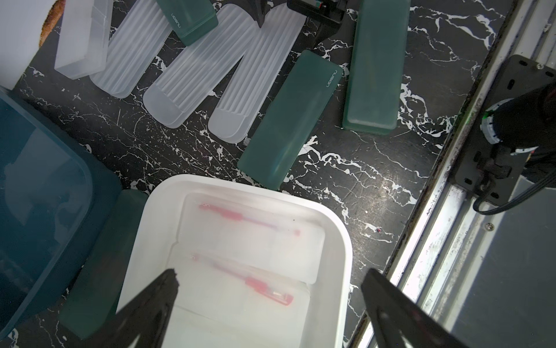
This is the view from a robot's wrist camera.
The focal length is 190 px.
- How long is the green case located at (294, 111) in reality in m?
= 0.193
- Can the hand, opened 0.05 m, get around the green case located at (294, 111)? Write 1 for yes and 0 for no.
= 0
